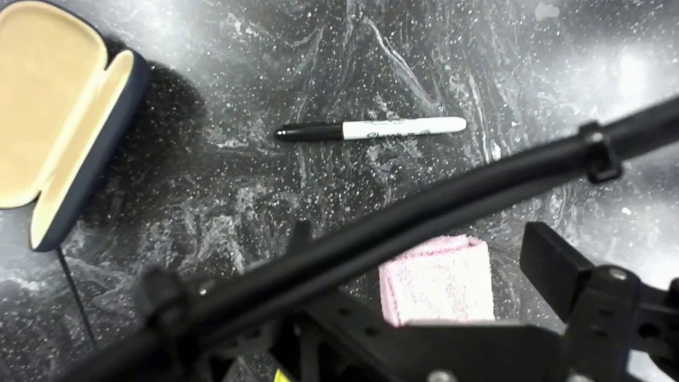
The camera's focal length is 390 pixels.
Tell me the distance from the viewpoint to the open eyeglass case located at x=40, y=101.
Approx. 28.3 cm.
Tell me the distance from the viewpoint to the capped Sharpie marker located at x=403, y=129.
Approx. 27.7 cm.
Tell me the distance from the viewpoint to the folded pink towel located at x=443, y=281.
Approx. 27.0 cm.
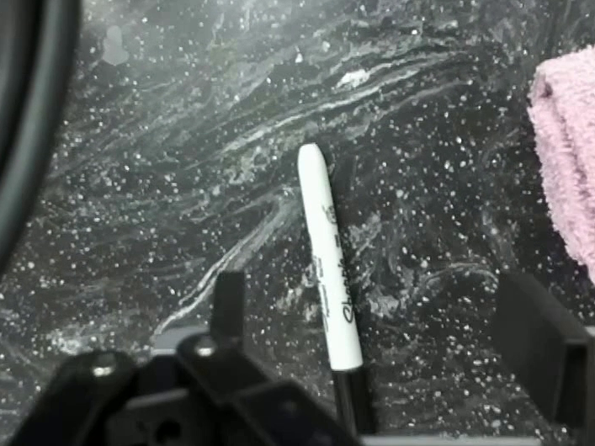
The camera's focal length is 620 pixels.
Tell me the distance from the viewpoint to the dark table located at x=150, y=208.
Approx. 25.8 cm.
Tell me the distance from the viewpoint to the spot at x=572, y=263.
Approx. 23.2 cm.
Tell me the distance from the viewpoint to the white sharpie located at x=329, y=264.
Approx. 23.5 cm.
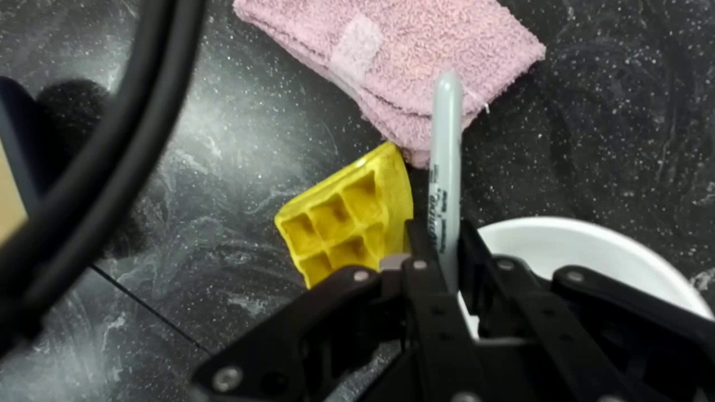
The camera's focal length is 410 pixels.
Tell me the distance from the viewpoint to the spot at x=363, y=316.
Approx. 11.8 cm.
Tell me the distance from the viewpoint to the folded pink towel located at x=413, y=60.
Approx. 19.3 cm.
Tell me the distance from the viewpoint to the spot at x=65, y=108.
Approx. 32.8 cm.
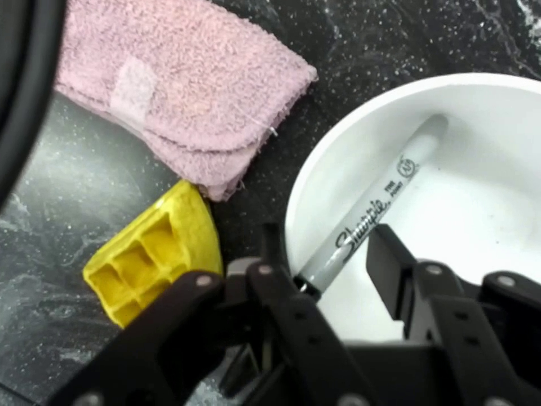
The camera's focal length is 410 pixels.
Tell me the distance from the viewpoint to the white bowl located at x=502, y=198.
Approx. 18.1 cm.
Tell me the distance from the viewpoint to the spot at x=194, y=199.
Approx. 20.1 cm.
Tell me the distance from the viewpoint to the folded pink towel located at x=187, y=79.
Approx. 18.6 cm.
